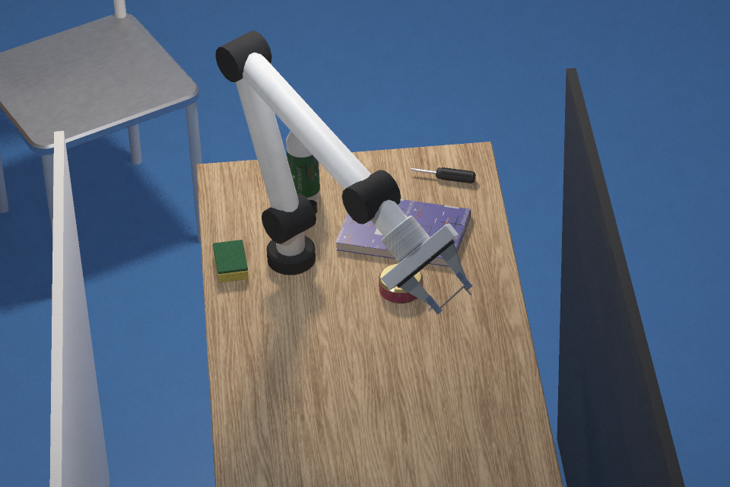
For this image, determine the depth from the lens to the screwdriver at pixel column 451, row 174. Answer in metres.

5.12

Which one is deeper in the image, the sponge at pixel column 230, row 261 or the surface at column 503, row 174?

surface at column 503, row 174

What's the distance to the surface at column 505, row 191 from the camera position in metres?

6.52

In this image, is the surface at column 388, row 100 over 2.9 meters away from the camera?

yes

